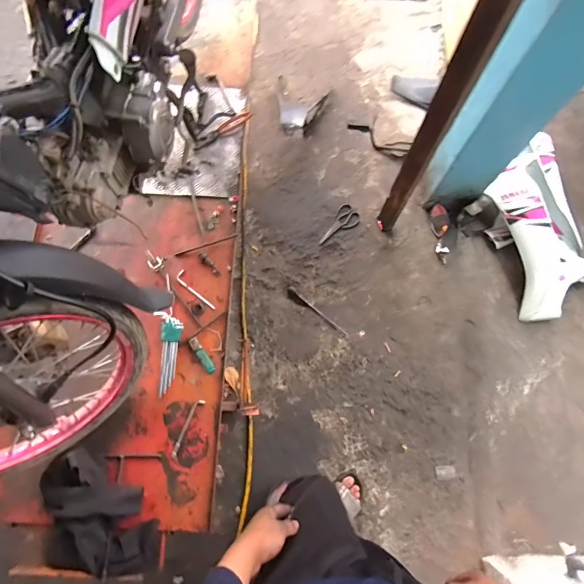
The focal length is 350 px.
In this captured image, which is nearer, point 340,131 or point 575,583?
point 575,583

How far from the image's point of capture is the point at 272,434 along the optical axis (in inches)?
51.19

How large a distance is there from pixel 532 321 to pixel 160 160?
1.498 m

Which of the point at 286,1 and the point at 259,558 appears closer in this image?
the point at 259,558

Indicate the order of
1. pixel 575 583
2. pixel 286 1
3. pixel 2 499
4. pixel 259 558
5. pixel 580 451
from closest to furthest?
1. pixel 259 558
2. pixel 2 499
3. pixel 575 583
4. pixel 580 451
5. pixel 286 1

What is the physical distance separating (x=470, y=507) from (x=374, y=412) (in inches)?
17.22

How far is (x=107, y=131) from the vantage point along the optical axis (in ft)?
2.343

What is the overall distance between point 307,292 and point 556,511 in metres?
1.159

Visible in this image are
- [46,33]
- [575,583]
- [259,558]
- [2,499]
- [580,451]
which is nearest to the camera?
[259,558]

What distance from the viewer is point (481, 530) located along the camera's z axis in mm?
1228

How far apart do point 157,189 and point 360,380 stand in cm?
98.0

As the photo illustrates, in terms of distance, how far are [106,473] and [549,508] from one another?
1448mm

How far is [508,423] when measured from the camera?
1306 millimetres

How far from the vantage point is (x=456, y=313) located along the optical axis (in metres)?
1.409

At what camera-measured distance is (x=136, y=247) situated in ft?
3.433

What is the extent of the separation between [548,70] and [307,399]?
139.9 centimetres

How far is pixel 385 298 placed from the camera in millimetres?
1425

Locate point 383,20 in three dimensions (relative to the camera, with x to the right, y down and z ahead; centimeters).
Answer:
(45.0, -133.7, 176.0)

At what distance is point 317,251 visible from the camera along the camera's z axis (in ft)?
4.903

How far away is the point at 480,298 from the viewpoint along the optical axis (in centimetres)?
146.2

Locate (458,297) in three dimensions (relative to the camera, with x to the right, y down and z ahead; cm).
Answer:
(66.3, 2.1, 143.1)

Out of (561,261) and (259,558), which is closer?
(259,558)

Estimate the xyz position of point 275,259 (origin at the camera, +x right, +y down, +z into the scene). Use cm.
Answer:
(-7.0, -13.7, 148.8)
